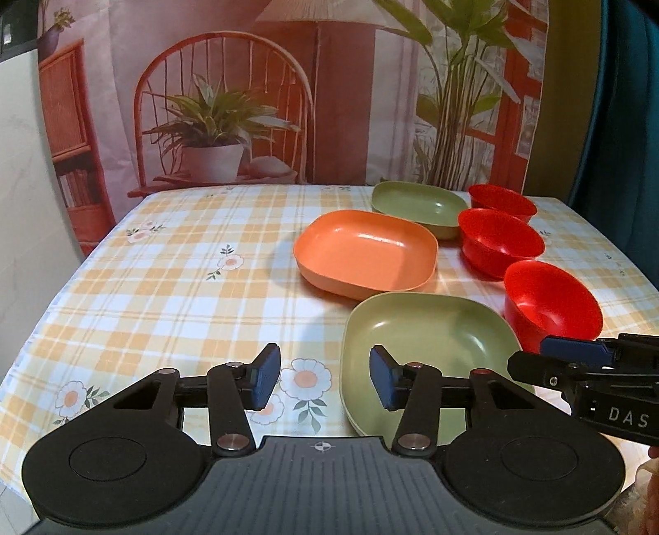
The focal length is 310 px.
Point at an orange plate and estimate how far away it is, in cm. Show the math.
Location: (367, 257)
Edge pixels: (293, 246), (436, 267)
Size in pixels = √((436 − 293)² + (267 − 246)²) = 145 px
Actual size ≈ 15.2 cm
Depth = focal length × actual size ÷ size in pixels = 310 × 15.2 ÷ 145 = 32.5 cm
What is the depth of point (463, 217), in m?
0.346
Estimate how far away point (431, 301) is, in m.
0.258
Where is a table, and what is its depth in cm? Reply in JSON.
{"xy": [173, 280], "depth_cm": 32.1}
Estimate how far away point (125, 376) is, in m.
0.215
